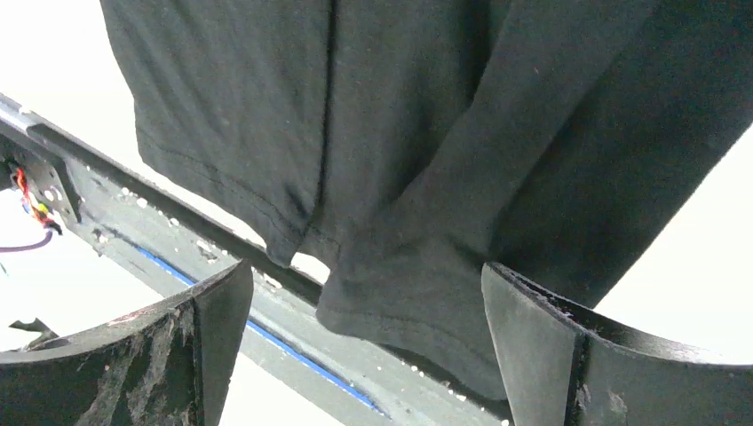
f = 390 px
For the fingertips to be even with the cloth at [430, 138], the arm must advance 3 centimetres.
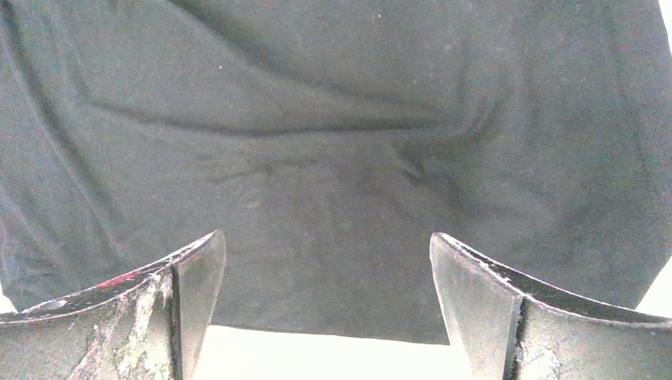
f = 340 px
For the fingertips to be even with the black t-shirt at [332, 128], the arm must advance 11 centimetres.
